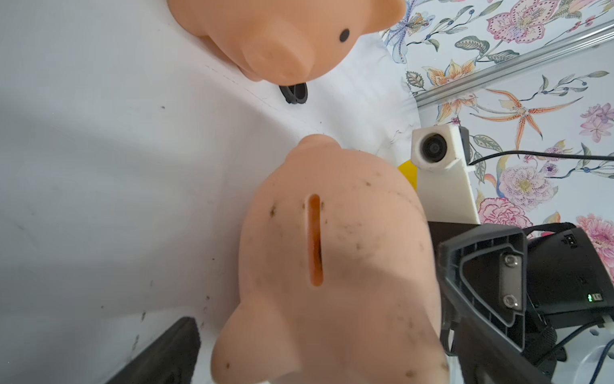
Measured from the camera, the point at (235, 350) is 3.8 in away.
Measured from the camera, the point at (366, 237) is 3.8 in away.
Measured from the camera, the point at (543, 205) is 25.7 in away.
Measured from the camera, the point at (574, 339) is 7.7 in away.
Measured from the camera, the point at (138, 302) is 4.6 in away.
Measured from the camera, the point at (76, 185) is 4.2 in away.
